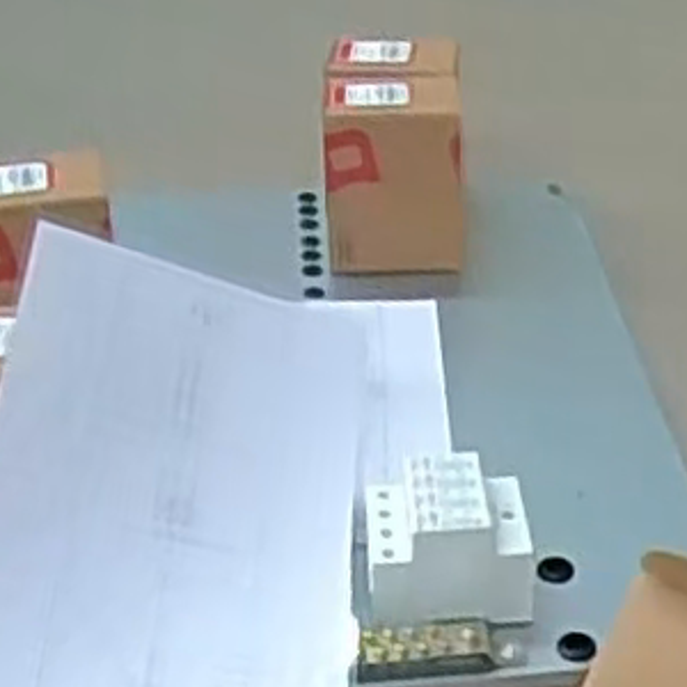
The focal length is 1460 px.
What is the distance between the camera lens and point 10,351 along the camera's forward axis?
2.735ft

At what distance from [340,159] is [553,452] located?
0.281 metres

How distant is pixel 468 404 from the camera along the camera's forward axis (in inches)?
44.22

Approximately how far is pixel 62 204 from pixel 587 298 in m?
0.414

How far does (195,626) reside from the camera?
2.601 feet

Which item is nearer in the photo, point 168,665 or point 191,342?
point 168,665

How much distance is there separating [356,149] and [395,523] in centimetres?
40.5

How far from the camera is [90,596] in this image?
2.594 ft

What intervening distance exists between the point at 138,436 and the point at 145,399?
0.075 ft

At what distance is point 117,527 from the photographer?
0.810 m

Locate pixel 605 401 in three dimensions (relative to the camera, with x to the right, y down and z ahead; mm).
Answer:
(203, 45, 1123)

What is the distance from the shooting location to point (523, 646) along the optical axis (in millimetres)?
802

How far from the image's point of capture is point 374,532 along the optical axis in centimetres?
83.9

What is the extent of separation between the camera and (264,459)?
85.7cm

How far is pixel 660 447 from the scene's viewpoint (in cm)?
111.5

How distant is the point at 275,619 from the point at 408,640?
73mm

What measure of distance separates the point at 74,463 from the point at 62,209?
244mm

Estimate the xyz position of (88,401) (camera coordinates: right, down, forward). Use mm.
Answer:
(-142, 33, 835)

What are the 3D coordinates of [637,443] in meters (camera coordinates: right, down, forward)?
(0.227, 0.077, 1.115)
